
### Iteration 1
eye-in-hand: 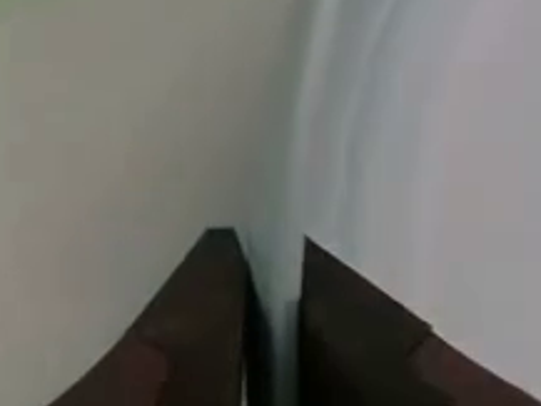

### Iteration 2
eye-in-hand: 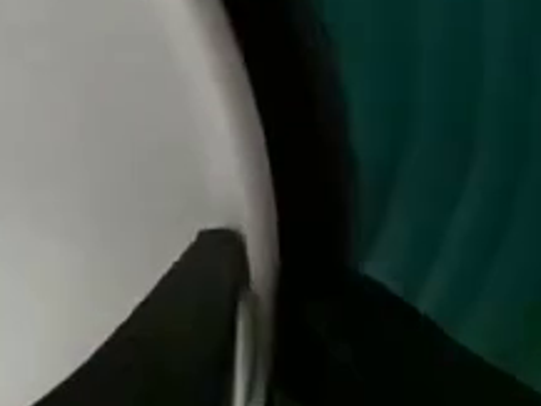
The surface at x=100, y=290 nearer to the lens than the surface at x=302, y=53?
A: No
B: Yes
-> A
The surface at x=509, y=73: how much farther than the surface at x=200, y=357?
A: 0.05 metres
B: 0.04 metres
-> A
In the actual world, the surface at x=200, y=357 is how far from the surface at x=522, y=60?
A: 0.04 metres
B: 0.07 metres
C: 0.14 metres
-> B
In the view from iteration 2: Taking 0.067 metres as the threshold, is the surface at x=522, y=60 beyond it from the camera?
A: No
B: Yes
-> B
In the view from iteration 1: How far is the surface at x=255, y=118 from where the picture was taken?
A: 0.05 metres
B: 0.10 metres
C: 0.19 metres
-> C
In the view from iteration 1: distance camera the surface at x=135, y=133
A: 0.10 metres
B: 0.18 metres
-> B
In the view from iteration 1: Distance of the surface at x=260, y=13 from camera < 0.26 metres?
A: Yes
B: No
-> A
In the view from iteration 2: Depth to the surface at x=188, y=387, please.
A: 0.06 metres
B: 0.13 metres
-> A
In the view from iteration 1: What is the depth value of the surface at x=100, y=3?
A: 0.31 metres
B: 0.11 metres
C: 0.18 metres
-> C
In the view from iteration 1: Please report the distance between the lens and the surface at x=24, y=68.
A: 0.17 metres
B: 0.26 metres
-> A
